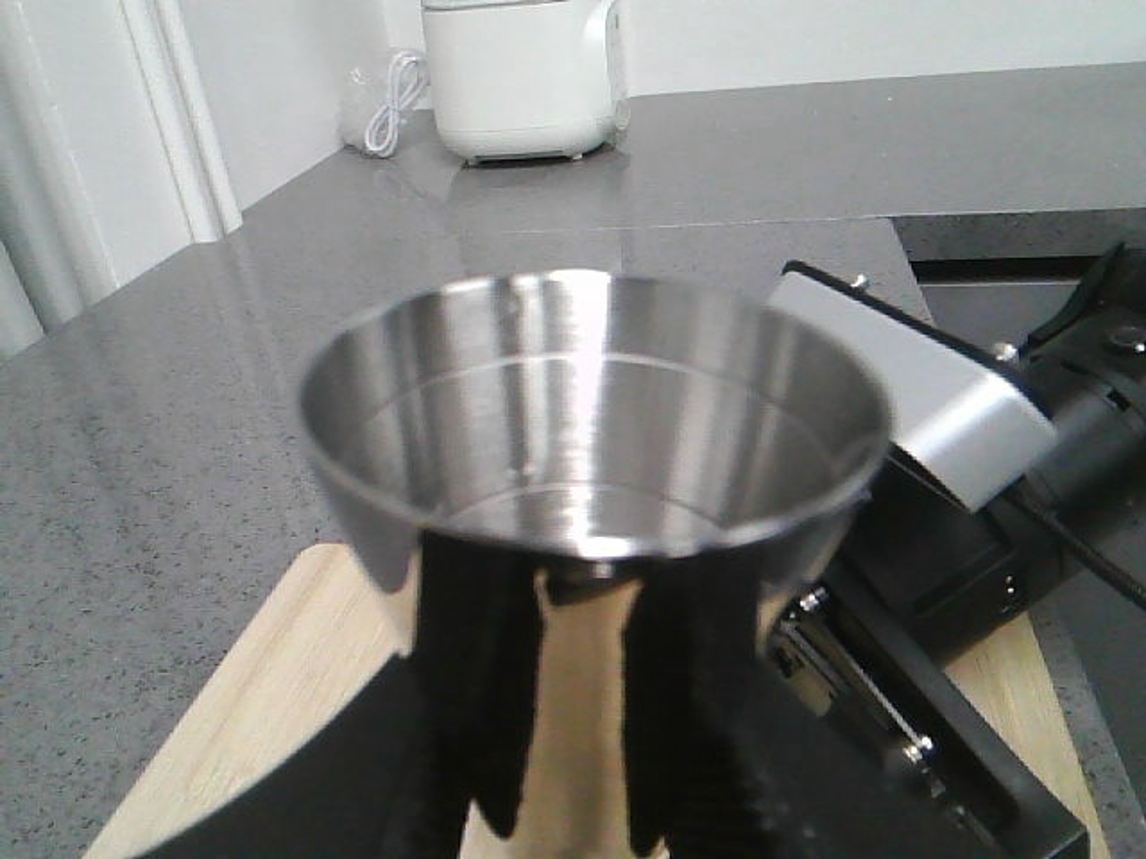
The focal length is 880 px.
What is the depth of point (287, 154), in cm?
101.4
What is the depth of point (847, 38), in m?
1.21
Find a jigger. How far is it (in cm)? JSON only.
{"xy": [591, 473], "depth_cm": 12.7}
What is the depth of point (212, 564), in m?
0.40
